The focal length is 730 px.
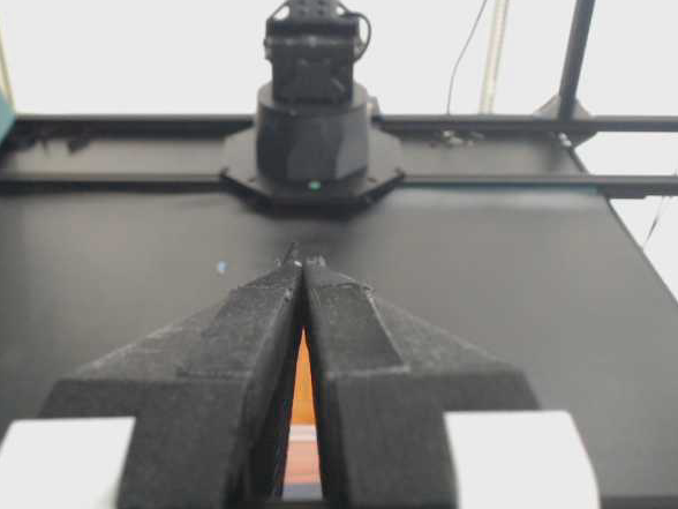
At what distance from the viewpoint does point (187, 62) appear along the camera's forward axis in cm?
124.9

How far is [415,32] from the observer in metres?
1.230

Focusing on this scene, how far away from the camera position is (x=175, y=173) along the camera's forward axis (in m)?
0.840

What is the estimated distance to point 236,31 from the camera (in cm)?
122.6

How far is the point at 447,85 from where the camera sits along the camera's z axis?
128.7 cm

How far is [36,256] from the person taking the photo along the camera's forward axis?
695 mm

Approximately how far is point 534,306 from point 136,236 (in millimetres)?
388

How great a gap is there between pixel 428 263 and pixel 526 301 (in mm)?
99

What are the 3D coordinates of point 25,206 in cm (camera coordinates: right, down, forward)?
(-33.8, -5.2, 78.0)

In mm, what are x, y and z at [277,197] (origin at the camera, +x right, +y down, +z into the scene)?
(-64, -59, 765)

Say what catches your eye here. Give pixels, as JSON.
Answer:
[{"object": "towel", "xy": [303, 379]}]

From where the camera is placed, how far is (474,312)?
641mm

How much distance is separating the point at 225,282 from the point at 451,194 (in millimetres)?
300

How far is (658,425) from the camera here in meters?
0.534

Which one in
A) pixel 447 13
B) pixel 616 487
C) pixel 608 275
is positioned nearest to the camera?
pixel 616 487

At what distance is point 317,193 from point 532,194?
251 millimetres

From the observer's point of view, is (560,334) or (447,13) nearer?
(560,334)

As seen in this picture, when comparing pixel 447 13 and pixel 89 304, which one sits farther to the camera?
pixel 447 13
